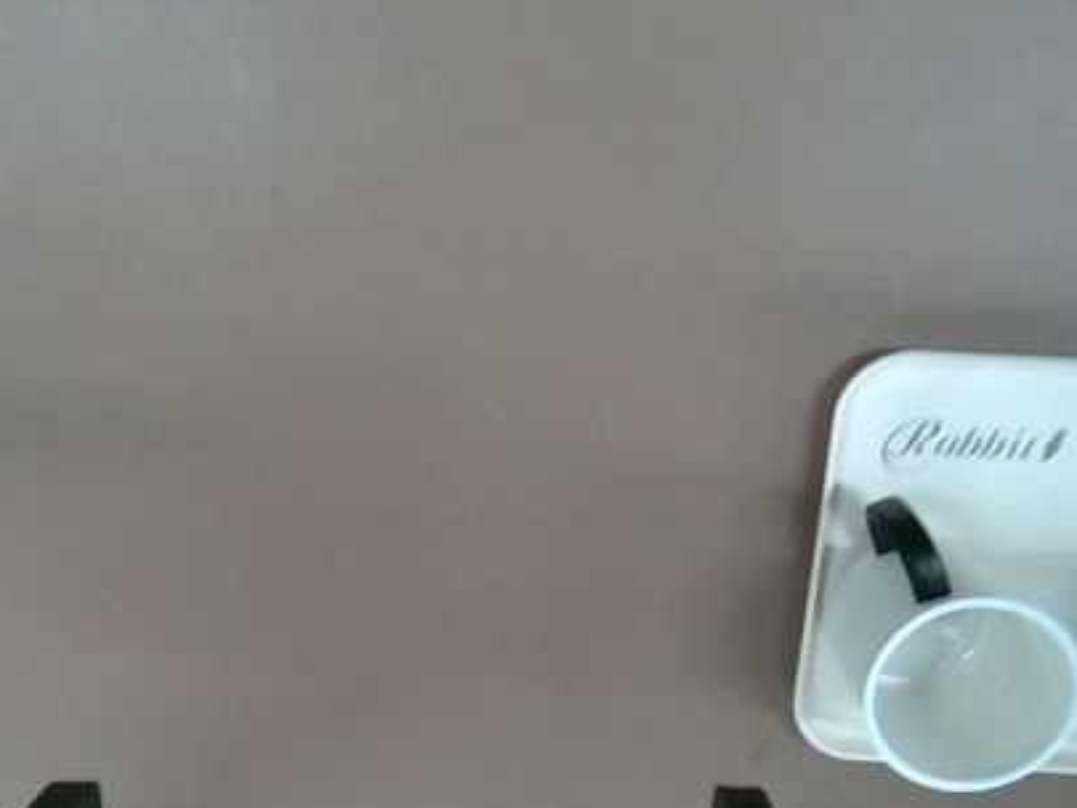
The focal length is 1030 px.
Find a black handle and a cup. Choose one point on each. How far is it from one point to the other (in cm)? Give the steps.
Black handle: pixel (897, 532), depth ≈ 45.6 cm
Cup: pixel (969, 681), depth ≈ 52.9 cm
Gap across the image ≈ 10.7 cm
Depth gap = 52.9 − 45.6 = 7.3 cm
Distance = √(gap across the image² + depth gap²) = √(10.7² + 7.3²) = 13.0 cm
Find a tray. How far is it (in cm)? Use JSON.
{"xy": [1075, 487], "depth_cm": 50.7}
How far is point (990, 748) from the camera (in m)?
0.478
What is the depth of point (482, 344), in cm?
51.1
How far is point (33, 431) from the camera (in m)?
0.540
